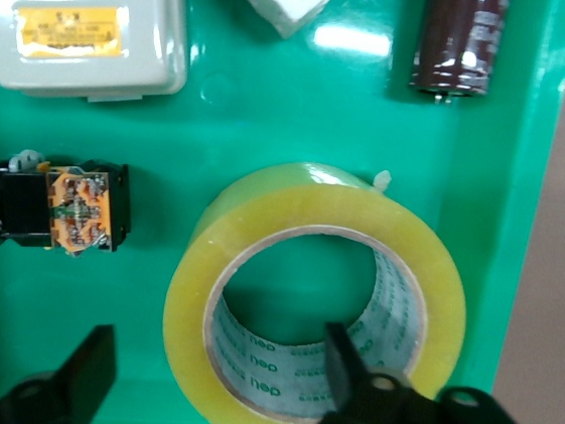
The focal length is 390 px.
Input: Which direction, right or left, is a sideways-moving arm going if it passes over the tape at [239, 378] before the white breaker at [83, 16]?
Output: left
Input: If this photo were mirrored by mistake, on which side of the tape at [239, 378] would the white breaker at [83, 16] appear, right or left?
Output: right
